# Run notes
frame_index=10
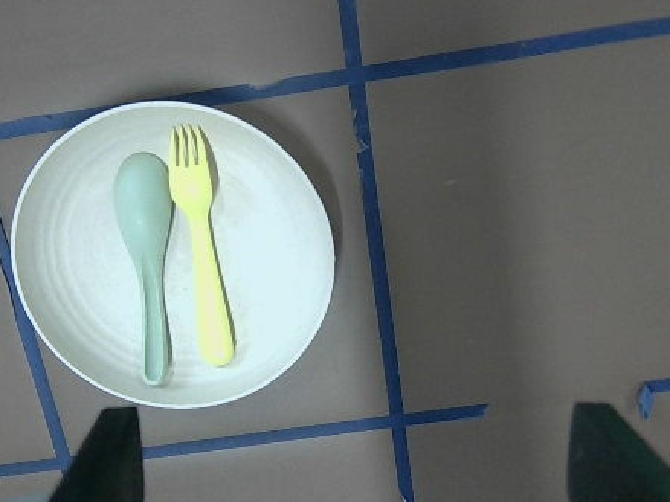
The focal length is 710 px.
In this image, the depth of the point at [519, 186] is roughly 45.4 centimeters.
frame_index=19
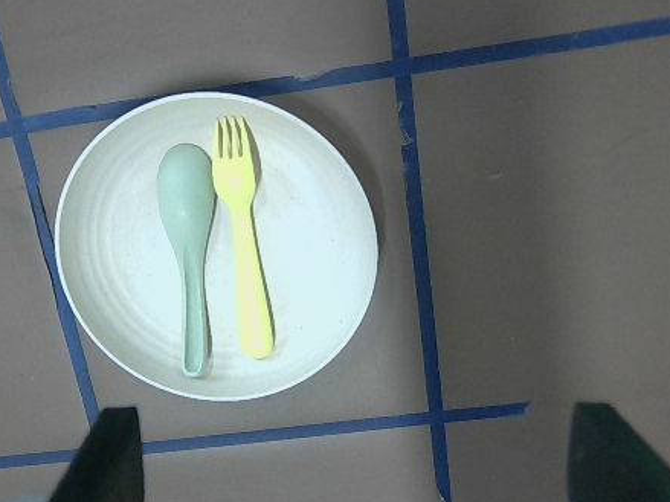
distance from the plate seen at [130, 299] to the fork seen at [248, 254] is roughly 8.8 centimeters
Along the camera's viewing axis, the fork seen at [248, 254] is 44.8 centimeters out.
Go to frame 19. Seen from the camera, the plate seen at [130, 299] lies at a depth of 46.7 centimeters.
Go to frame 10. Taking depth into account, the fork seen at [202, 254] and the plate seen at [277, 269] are 5.0 centimeters apart.
